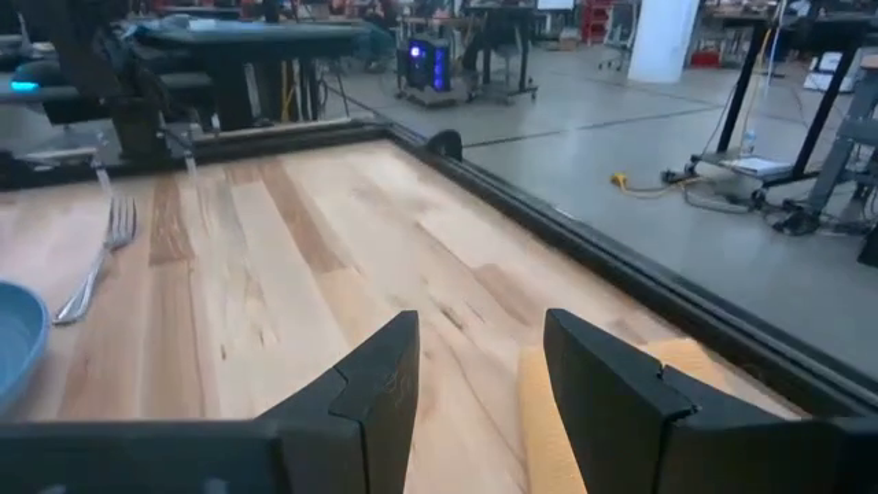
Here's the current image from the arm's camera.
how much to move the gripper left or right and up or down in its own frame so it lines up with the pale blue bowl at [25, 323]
0.295m to the left, 0.097m down
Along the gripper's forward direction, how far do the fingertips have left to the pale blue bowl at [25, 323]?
roughly 0.169m
